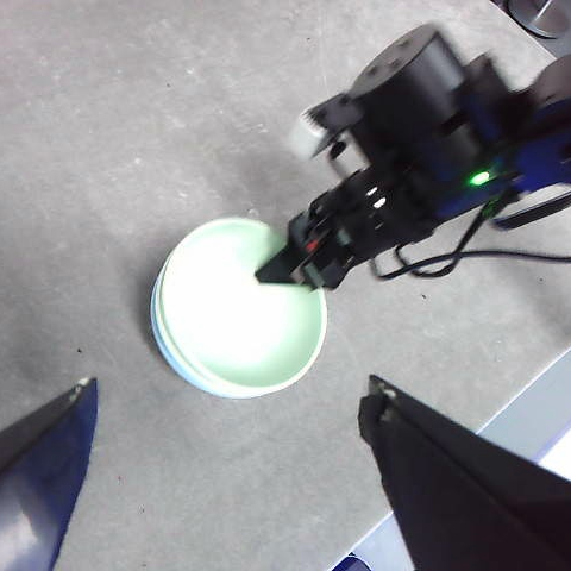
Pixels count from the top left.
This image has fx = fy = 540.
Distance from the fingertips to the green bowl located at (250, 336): thirty-four centimetres.
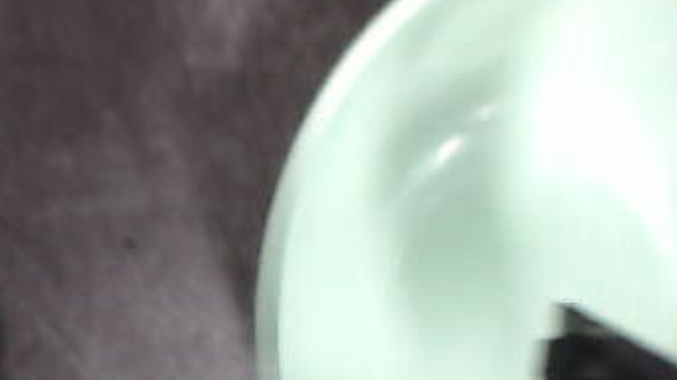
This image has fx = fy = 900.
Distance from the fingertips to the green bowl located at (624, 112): eleven centimetres.
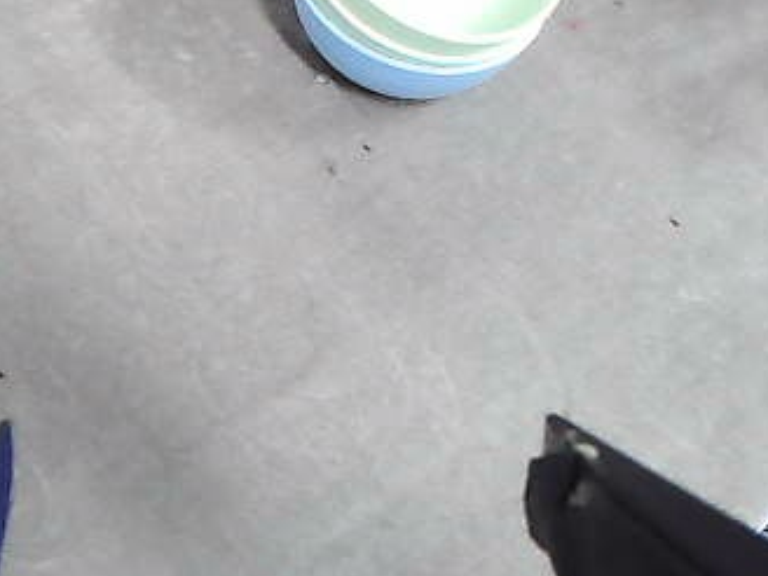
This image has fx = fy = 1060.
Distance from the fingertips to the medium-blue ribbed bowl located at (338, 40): forty-three centimetres.
